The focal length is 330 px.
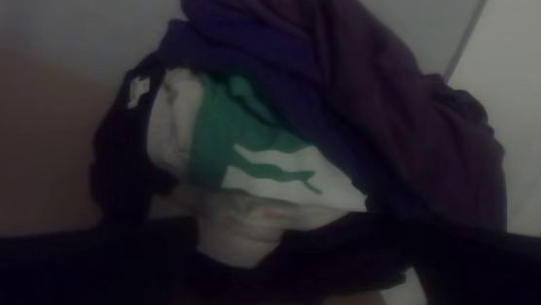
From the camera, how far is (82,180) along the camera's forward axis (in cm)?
29.4

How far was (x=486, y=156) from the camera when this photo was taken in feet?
0.814

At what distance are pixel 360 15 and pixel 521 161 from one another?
104.8 centimetres

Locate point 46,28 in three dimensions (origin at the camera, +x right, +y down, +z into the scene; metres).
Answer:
(-0.475, -0.247, 0.542)

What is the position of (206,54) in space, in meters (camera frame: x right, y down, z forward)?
(-0.043, -0.064, 0.211)

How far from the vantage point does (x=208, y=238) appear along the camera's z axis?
0.638ft

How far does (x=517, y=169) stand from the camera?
0.911m

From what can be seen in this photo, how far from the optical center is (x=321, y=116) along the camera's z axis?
21.1 cm

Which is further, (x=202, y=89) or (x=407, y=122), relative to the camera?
(x=202, y=89)

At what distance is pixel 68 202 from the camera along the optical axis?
0.259m

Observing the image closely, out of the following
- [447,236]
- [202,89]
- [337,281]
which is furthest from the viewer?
[337,281]

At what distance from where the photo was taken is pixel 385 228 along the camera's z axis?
25.8 cm

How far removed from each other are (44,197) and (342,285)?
267mm

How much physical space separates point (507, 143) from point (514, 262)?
1.055 metres

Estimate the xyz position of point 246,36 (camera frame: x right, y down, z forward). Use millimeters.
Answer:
(-17, -76, 210)

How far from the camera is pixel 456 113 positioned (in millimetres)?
266

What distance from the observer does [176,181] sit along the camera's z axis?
0.210 metres

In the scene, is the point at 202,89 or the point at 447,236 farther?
the point at 202,89

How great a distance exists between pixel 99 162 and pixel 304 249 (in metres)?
0.166

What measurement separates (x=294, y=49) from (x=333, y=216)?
0.120m

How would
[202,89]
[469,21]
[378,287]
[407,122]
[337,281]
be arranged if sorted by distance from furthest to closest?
[469,21], [378,287], [337,281], [202,89], [407,122]

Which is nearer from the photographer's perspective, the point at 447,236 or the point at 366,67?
the point at 447,236

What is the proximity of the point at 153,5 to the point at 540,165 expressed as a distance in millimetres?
1307
